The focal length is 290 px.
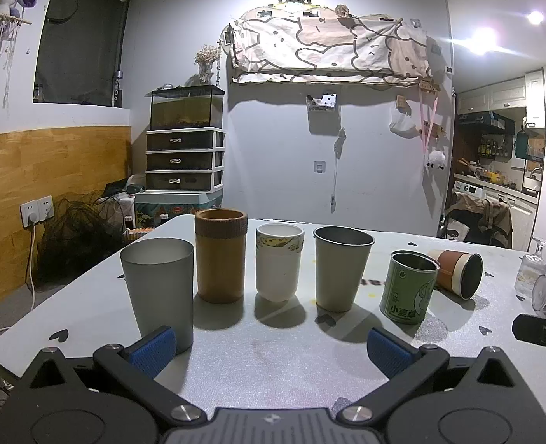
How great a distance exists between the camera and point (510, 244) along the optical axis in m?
1.196

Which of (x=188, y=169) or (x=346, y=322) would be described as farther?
(x=188, y=169)

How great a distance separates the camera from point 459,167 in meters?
2.973

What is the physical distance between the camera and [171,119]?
120.8 cm

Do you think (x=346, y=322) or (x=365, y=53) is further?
(x=365, y=53)

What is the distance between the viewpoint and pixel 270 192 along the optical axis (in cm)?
141.3

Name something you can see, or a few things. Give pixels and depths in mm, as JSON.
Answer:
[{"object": "grey tumbler", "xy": [159, 288], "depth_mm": 245}]

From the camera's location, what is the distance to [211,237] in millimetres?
360

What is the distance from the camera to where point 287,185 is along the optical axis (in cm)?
139.4

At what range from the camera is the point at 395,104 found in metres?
1.212

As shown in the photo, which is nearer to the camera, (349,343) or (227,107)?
(349,343)

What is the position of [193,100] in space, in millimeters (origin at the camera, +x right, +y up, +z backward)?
(-348, 551, -1182)

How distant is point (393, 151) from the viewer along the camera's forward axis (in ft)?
4.175

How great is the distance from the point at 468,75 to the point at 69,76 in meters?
3.135

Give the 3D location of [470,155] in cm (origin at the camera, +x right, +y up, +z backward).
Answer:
(245.2, 91.6, -295.6)

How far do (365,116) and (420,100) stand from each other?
0.293m

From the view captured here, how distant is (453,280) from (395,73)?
111.6cm

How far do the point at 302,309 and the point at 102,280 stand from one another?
1.087 feet
